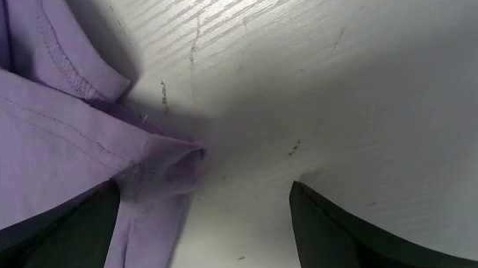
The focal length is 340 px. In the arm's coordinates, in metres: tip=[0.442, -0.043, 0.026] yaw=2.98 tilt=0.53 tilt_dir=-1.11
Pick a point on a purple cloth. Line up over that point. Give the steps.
Purple cloth: at (24, 145)
Spot straight below the gripper: (215, 173)
Gap right in the image: about -0.095 m
Gap up in the image: about 0.006 m
Image right, in the arm's axes = (cos(yaw), sin(yaw)) = (cos(2.98), sin(2.98)) = (-0.987, 0.161)
Image up, in the arm's axes = (-sin(yaw), cos(yaw)) = (-0.161, -0.987)
Move = gap right * image right + gap up * image up = -0.095 * (-0.987, 0.161) + 0.006 * (-0.161, -0.987) = (0.093, -0.021) m
New position = tip + move = (0.442, -0.043) + (0.093, -0.021) = (0.535, -0.064) m
Length of the move = sqrt(0.093^2 + (-0.021)^2) = 0.095 m
Lined up before the move (within 0.02 m)? 0.095 >= 0.02, so no
